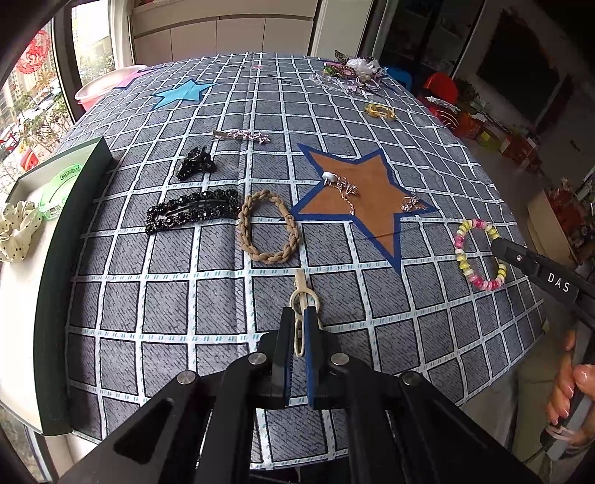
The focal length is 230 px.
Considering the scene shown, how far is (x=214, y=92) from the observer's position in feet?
0.922

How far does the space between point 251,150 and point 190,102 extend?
0.174 meters

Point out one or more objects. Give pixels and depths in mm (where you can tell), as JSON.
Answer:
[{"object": "small charm", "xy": [409, 203], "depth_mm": 211}, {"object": "black beaded clip", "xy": [193, 214], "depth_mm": 161}, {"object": "scrunchie", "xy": [16, 229]}, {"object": "star barrette", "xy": [243, 135], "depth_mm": 220}, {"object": "cream hair clip", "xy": [302, 298], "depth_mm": 149}, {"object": "thin chain", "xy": [344, 188]}]

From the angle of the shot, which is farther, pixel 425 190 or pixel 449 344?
pixel 425 190

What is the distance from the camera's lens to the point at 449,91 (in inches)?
45.80

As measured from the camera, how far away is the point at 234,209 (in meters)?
0.170

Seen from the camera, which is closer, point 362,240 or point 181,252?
point 181,252

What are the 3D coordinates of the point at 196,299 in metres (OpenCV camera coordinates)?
(-0.069, 0.030, 0.140)

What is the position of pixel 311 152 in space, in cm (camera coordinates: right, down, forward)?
(1.2, -10.9, 22.7)

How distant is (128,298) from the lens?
128 millimetres

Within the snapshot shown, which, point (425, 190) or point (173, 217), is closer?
point (173, 217)

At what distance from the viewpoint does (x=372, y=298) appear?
0.158m

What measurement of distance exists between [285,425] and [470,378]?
0.514 ft

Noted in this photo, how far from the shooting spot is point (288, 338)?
8.5 centimetres

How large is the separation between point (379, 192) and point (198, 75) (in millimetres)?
430

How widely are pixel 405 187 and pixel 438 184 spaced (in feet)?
0.208

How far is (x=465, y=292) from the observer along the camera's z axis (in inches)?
6.86

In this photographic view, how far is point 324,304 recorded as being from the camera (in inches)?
5.94
